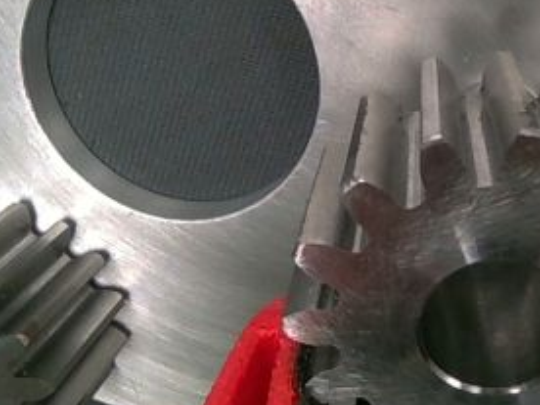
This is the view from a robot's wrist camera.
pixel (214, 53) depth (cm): 13.2
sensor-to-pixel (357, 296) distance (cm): 7.4
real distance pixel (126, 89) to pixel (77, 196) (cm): 2.1
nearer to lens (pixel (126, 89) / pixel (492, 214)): pixel (492, 214)
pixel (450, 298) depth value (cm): 7.5
